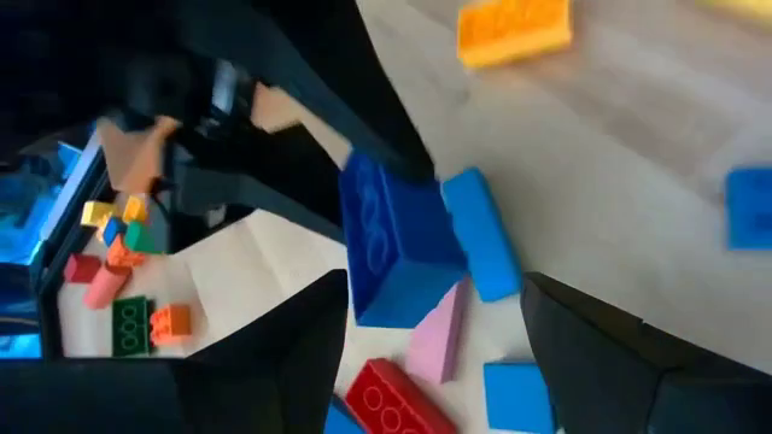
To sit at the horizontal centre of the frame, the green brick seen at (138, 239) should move right.
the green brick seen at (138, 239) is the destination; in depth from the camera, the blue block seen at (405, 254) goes farther
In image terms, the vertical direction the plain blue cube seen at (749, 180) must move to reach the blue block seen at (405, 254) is down.
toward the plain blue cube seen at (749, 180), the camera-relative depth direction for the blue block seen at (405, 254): farther
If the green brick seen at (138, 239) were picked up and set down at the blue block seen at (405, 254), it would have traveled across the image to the right.
